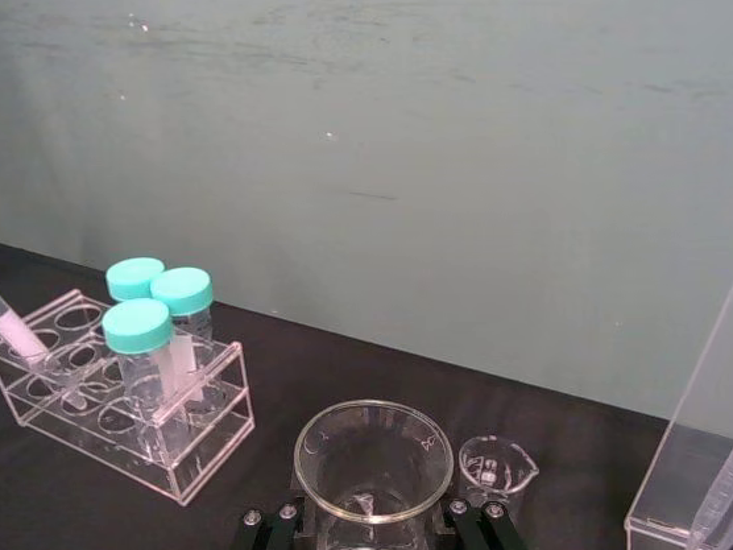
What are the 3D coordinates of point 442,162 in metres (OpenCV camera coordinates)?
(0.104, -0.154, 0.726)

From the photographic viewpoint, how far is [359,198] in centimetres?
80.5

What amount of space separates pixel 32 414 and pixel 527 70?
61.5 centimetres

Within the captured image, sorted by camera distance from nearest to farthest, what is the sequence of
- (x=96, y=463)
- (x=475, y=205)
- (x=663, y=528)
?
(x=663, y=528) → (x=96, y=463) → (x=475, y=205)

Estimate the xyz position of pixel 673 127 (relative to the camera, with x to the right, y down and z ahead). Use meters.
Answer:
(0.345, -0.166, 0.599)

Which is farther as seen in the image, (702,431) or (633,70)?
(633,70)

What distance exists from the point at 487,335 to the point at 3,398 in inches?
26.08

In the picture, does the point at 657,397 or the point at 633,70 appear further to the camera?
the point at 657,397

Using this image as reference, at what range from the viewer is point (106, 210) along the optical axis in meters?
1.050

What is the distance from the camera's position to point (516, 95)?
0.646 meters

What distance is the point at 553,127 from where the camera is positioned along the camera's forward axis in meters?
0.648

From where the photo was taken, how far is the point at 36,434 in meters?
0.353

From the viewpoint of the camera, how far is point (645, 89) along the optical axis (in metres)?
0.590

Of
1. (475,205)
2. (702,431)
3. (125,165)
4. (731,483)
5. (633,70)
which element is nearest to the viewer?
(731,483)

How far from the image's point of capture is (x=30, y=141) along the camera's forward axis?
3.381 ft

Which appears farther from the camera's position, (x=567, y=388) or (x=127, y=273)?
(x=567, y=388)

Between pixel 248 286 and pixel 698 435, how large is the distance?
0.842 m

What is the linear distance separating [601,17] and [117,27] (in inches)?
27.63

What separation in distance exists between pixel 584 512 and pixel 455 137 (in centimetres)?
51.0

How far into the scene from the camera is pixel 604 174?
0.652 meters

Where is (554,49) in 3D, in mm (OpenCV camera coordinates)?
(214, -257, 606)

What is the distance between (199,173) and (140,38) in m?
0.224

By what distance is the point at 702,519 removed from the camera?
0.820 ft
